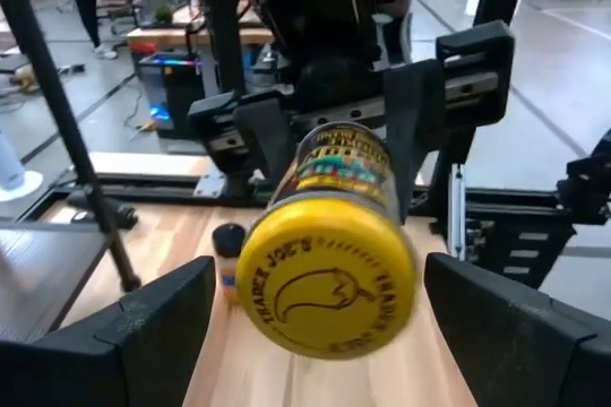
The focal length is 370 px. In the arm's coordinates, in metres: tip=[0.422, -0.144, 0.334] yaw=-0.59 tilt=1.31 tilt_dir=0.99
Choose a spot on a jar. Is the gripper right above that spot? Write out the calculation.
Jar: pixel (337, 249)
Spot straight below the gripper: (322, 270)
Error right in the picture ~ 0.001 m
Error up in the picture ~ -0.019 m (measured parallel to the ground, though from here the point appears above the landing spot)
Picture right, in the arm's axes = (cos(yaw), sin(yaw)) = (cos(-0.59), sin(-0.59)) = (0.831, -0.556)
Picture up, in the arm's axes = (-sin(yaw), cos(yaw)) = (0.556, 0.831)
Move = error right * picture right + error up * picture up = 0.001 * (0.831, -0.556) + (-0.019) * (0.556, 0.831) = (-0.010, -0.016) m
New position = tip + move = (0.422, -0.144) + (-0.010, -0.016) = (0.412, -0.160) m
Length of the move = sqrt((-0.010)**2 + (-0.016)**2) = 0.019 m
Lined up (within 0.02 m)? 0.019 < 0.02, so yes
